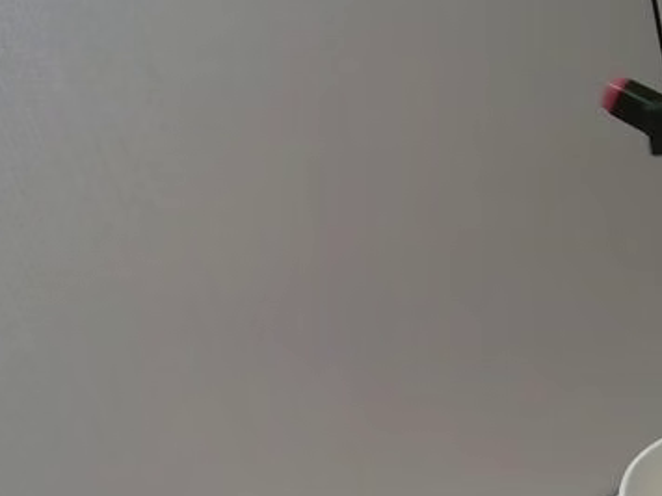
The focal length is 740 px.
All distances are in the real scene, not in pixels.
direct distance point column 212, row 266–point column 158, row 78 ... 8.0 cm
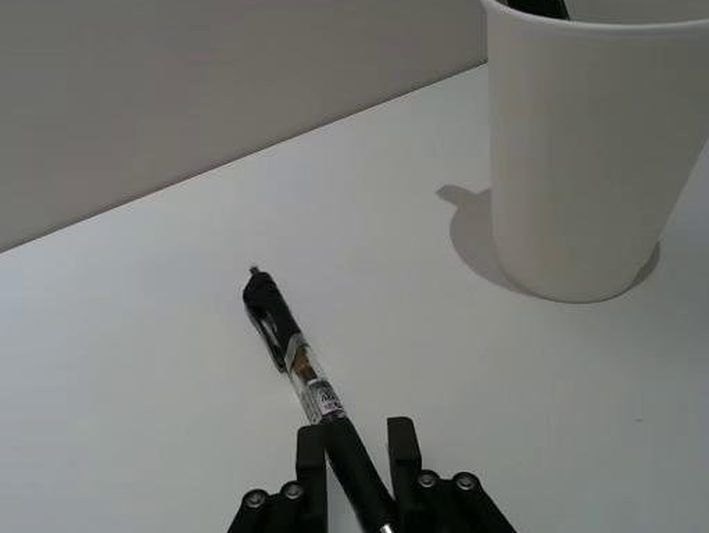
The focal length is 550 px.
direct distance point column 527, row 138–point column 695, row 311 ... 11.8 cm
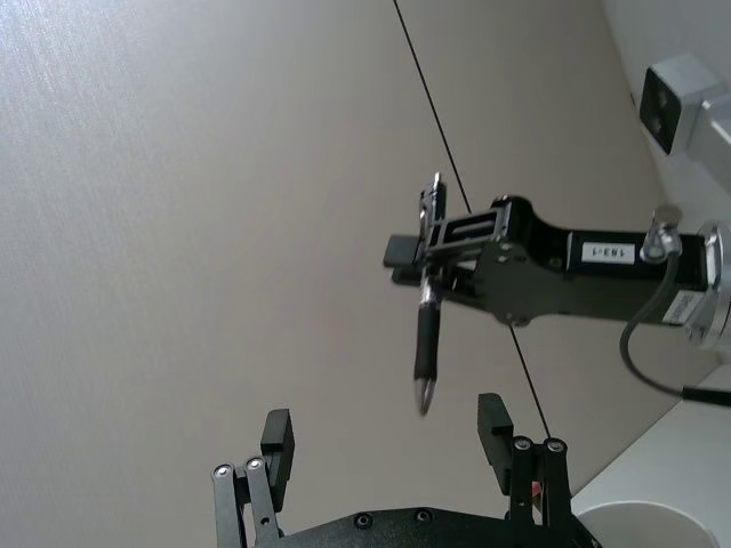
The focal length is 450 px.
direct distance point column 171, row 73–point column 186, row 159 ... 8.0 cm
